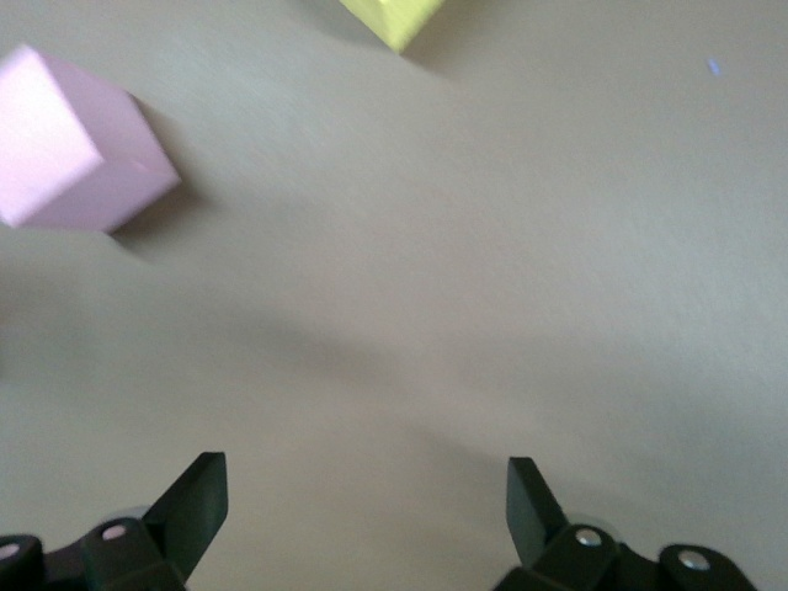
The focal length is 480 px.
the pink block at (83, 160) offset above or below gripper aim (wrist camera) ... 5 in up.
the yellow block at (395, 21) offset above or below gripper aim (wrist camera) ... 8 in up.
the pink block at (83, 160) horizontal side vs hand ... Left.
